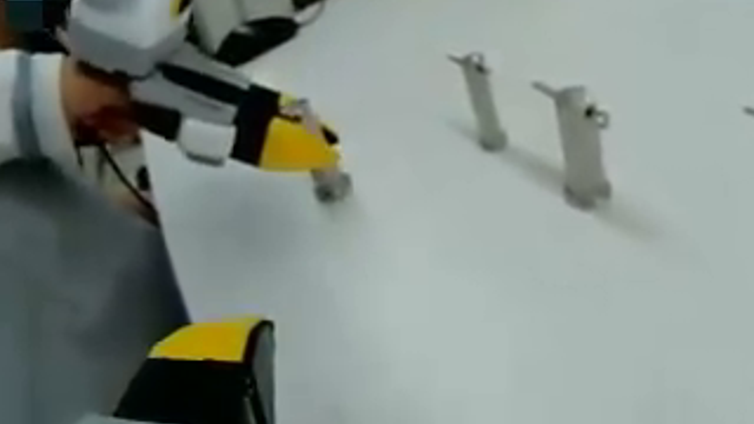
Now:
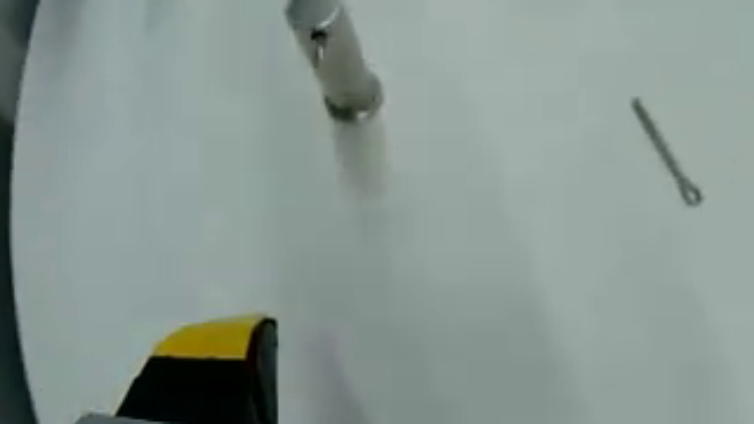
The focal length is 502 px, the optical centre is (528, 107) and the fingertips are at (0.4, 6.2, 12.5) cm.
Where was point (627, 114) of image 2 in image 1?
[743, 117]
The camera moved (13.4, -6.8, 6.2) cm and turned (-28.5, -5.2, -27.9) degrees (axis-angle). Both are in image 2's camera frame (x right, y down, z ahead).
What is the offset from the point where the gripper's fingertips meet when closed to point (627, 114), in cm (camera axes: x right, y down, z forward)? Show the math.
In image 1: (743, 117)
Lens distortion: small
With the camera's turn undone = (743, 117) rotated by (28.5, 5.2, 27.9) degrees = (845, -16)
Shift in x = 845 - 627 = 218 px
Pixels from centre = 845 - 528 = 317 px
Depth = (focal length * move right - pixels from centre * move ahead) / shift = (502 * 13.4 - 317 * 6.2) / 218 = (6726.8 - 1965.4) / 218 = 4761.4 / 218 = 21.8 cm
Right of the camera = (x - centre x) * depth / focal length = (627 - 528) * 21.8 / 502 = 4.3 cm
Down from the camera = (y - centre y) * depth / focal length = (114 - 107) * 21.8 / 502 = 0.3 cm
From the fingertips = (right, down, depth) - fingertips = (4.3, 0.3, 21.8) - (0.4, 6.2, 12.5) = (3.9, -5.9, 9.3) cm
Is that point where the fingertips would close? no
